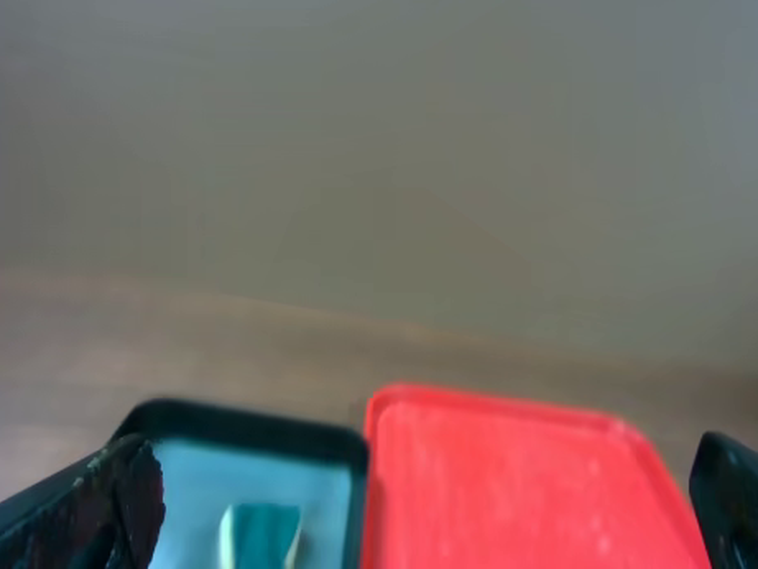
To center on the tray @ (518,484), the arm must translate right.
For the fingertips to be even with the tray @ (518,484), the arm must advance 27 cm.
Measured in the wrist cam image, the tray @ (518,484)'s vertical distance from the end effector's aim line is 31 cm down.
